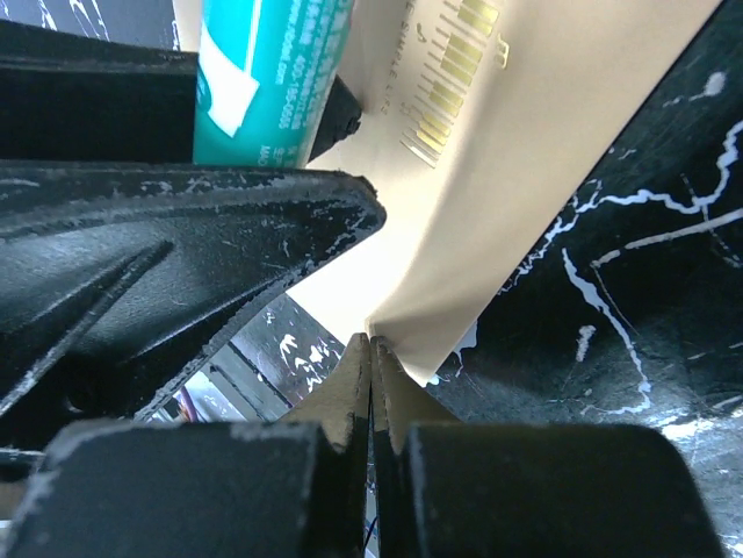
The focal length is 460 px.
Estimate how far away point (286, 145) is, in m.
0.07
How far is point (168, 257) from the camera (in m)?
0.07
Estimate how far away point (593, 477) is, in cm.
3.2
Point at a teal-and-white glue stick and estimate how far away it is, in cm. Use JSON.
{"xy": [269, 52], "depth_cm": 5.6}
